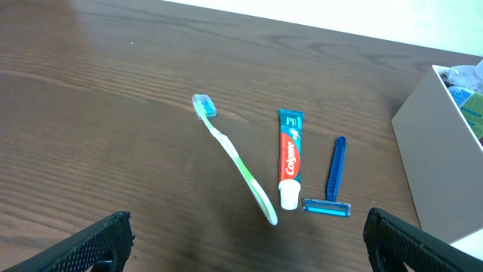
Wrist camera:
Measuring the gap starting at the toothpaste tube and ending at the gripper, which direction would the ruler point, from the camera's view, left or right?
left
Sweeping left in the camera image, does the gripper travel toward or away from the toothpaste tube?
away from
